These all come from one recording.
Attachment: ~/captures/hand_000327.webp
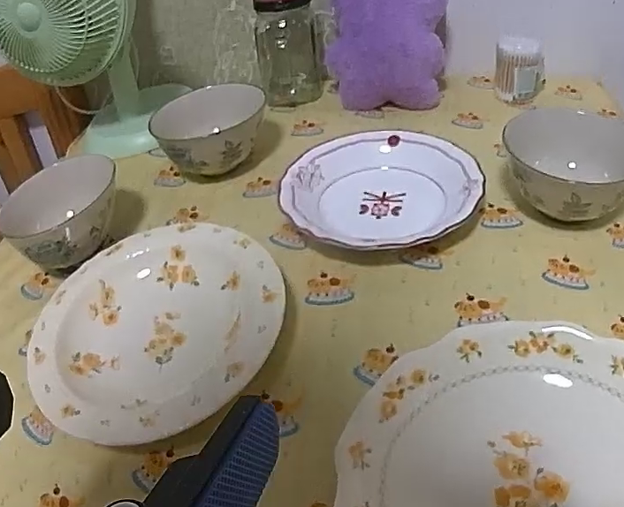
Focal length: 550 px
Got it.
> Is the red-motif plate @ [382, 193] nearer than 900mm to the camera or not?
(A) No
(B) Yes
B
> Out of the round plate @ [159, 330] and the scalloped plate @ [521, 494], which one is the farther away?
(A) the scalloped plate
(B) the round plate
B
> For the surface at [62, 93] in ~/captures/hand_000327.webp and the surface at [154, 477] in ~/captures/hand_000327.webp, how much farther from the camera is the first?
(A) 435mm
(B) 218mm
A
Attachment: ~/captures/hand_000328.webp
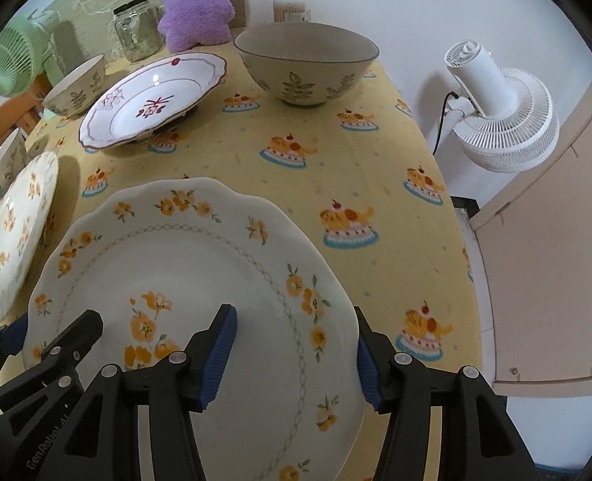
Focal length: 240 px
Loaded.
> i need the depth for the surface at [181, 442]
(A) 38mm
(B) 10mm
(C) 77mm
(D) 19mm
A
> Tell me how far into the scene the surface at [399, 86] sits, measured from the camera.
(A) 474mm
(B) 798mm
A
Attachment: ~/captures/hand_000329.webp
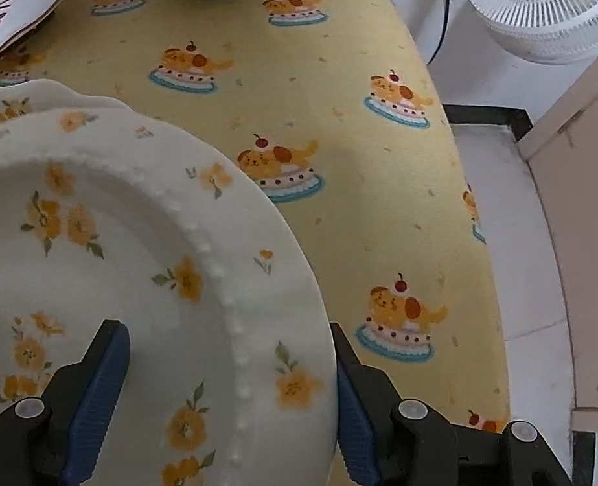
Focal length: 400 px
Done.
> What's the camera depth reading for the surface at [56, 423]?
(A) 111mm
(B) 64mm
B
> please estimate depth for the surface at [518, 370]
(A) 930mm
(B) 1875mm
A
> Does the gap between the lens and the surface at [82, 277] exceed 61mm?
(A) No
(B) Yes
B
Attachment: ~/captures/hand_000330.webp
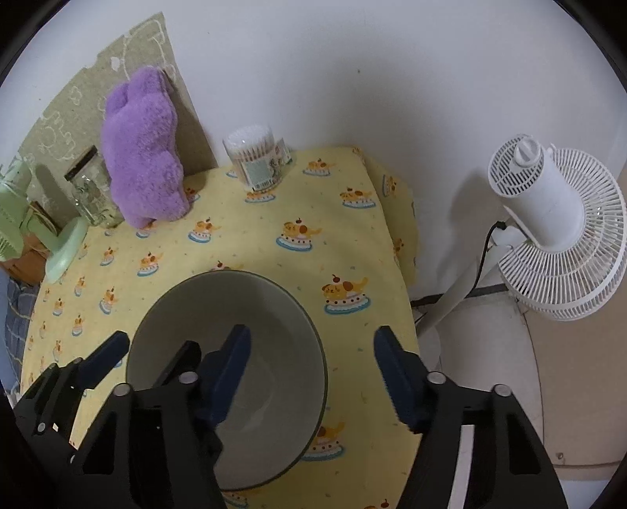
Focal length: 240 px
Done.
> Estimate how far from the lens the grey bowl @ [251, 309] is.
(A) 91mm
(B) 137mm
B
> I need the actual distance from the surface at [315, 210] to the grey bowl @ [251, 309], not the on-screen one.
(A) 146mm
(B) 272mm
A
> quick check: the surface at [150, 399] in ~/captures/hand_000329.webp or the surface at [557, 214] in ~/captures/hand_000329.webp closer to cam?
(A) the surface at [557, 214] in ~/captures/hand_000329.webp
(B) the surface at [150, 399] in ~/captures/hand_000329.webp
B
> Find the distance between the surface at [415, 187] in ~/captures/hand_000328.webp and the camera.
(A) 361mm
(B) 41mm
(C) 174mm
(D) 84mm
C
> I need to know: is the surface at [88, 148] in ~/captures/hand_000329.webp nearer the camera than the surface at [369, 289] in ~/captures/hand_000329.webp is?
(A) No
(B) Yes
B
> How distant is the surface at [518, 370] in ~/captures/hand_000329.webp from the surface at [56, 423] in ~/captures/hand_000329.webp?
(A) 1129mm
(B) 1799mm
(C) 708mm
A
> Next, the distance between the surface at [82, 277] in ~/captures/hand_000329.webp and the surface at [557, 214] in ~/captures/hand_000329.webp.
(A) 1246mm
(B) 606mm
A
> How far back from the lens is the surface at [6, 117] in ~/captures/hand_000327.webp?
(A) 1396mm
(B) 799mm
B
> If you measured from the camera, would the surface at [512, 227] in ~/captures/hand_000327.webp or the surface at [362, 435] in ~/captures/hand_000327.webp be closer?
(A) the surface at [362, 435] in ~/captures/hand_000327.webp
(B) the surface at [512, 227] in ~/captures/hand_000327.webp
A
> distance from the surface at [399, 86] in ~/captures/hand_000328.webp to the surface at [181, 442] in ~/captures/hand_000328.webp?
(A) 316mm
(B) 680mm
B
